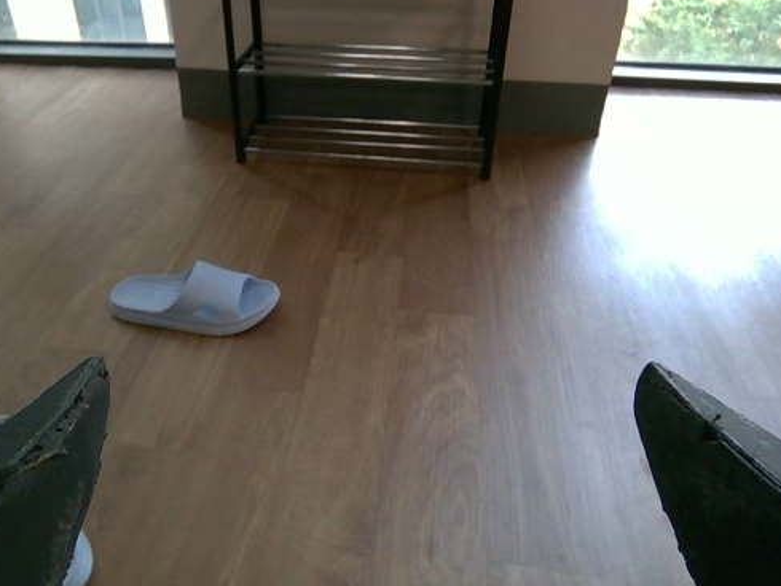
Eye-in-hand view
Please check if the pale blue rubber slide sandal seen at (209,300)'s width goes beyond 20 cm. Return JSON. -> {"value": false}
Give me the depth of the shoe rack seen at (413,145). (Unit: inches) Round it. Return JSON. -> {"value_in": 53}
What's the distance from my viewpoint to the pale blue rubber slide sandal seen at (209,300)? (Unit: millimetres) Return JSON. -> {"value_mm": 846}
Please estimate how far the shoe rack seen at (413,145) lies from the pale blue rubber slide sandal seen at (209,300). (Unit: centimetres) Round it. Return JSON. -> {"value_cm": 67}
